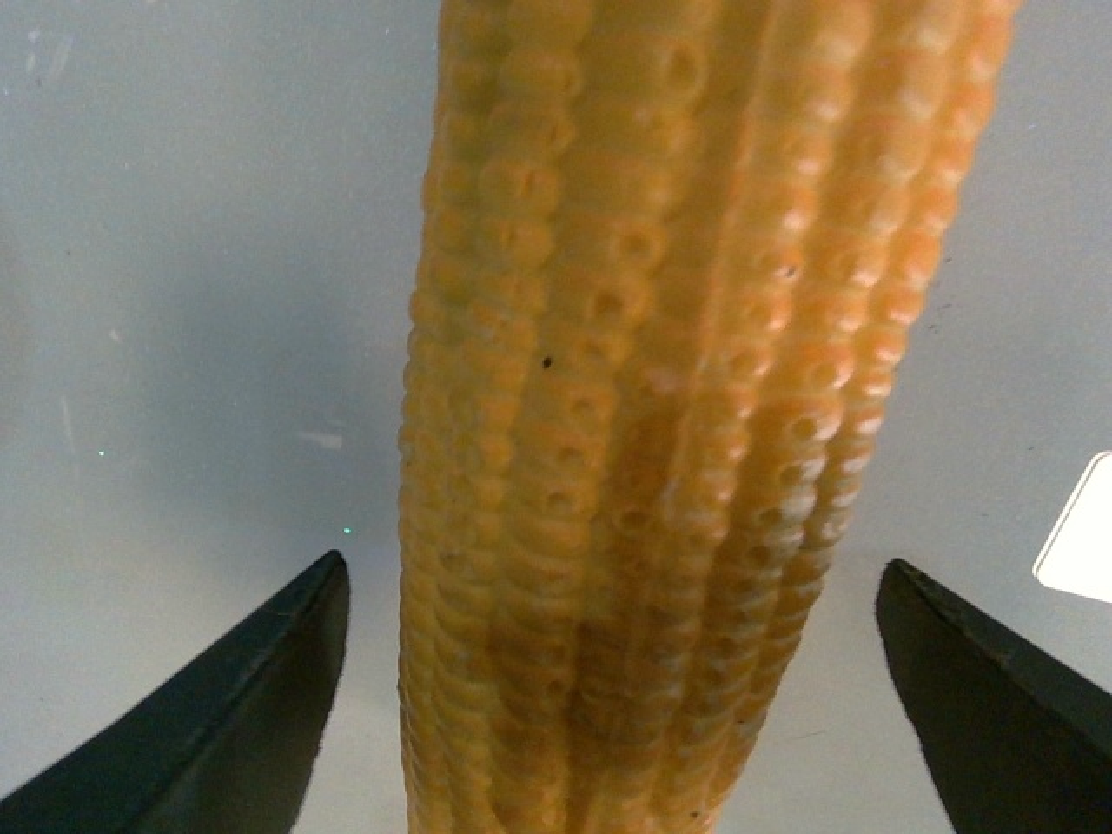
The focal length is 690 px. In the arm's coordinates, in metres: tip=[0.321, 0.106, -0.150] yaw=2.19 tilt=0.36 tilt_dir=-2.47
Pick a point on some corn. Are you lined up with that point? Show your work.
Corn: at (608, 436)
Going straight down, the gripper lands at: (610, 580)
Error right in the image ≈ -0.004 m
Error up in the image ≈ 0.027 m
Image right, in the arm's axes = (cos(yaw), sin(yaw)) = (cos(2.19), sin(2.19)) = (-0.580, 0.814)
Image up, in the arm's axes = (-sin(yaw), cos(yaw)) = (-0.814, -0.580)
Move = error right · image right + error up · image up = -0.004 · (-0.580, 0.814) + 0.027 · (-0.814, -0.580) = (-0.020, -0.019) m
Target = tip + move = (0.321, 0.106) + (-0.020, -0.019) = (0.301, 0.087) m
Length of the move = √((-0.020)² + (-0.019)²) = 0.028 m
Lined up (within 0.02 m)? 0.028 ≥ 0.02, so no
